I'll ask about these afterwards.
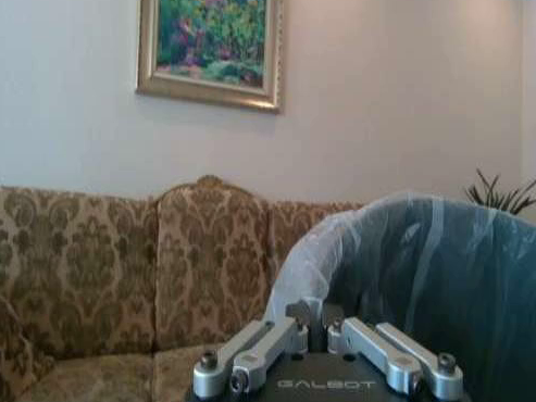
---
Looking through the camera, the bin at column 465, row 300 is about 1 foot away.
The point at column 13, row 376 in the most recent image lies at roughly 4 feet from the camera.
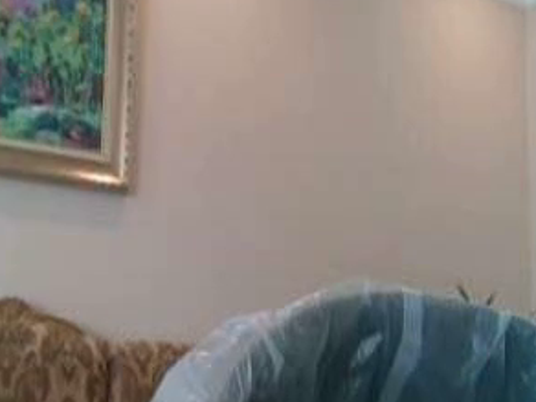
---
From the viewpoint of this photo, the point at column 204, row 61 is 8 feet away.
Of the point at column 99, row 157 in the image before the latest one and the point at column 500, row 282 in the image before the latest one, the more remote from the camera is the point at column 99, row 157 in the image before the latest one.
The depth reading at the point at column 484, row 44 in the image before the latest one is 9 feet.
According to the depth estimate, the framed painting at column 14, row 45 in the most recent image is 6 feet from the camera.
